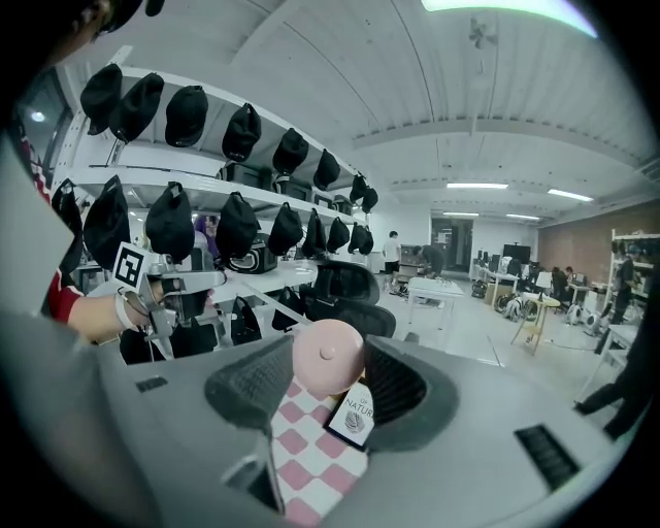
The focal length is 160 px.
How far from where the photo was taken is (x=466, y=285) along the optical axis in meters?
4.001

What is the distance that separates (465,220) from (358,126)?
13.637 ft

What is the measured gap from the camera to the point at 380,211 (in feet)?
15.058

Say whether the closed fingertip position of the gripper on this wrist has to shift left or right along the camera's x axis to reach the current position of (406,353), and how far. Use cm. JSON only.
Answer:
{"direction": "right", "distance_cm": 5.2}

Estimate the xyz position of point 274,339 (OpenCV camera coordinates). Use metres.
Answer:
(-0.038, 0.055, 0.099)

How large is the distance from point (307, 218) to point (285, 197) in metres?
0.291

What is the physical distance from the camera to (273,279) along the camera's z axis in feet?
2.496

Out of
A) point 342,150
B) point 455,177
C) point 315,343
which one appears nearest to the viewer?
point 315,343

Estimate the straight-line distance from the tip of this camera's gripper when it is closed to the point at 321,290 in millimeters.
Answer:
488

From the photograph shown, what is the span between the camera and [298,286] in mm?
857

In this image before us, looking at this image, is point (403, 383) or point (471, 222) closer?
point (403, 383)

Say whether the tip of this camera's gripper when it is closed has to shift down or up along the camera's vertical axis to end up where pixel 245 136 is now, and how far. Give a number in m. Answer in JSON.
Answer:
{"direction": "up", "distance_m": 0.529}

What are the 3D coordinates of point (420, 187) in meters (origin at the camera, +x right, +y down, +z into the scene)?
(2.197, -1.778, 3.206)

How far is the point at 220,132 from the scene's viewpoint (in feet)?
1.981

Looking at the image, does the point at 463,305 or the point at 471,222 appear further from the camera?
the point at 471,222

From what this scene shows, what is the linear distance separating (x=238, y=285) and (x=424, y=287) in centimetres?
191.0

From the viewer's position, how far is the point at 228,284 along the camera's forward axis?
615 millimetres

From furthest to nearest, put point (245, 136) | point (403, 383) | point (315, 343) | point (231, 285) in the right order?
point (231, 285) > point (245, 136) > point (315, 343) > point (403, 383)

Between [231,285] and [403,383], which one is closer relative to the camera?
[403,383]

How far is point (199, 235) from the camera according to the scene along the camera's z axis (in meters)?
0.652

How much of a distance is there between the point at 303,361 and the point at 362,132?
8.824 ft

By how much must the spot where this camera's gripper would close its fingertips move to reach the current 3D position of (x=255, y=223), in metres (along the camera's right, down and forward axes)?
(-0.262, -0.192, 0.423)

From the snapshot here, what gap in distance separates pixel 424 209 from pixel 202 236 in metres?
5.029

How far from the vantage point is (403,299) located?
341.3cm

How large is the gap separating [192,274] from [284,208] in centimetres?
55.3

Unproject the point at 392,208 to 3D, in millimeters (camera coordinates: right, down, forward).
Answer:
(1978, -1628, 4491)

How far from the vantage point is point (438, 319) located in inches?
92.41
